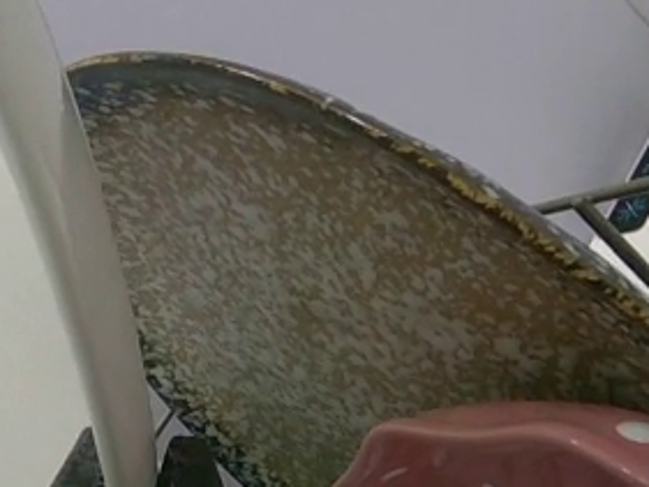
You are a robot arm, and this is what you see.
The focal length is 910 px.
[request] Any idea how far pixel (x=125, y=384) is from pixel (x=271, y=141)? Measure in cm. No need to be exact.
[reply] Close to 11 centimetres.
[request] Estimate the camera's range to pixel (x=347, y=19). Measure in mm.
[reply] It's about 551 millimetres away.
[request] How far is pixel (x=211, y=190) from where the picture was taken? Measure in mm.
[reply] Roughly 247 millimetres.
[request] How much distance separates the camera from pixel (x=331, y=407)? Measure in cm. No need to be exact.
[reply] Close to 30 centimetres.
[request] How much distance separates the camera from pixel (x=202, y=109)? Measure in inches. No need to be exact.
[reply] 8 inches from the camera.
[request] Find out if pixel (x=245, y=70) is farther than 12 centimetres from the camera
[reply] yes
